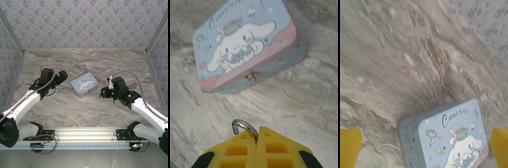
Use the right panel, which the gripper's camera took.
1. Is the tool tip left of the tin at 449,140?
Yes
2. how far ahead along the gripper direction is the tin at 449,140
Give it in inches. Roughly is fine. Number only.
4
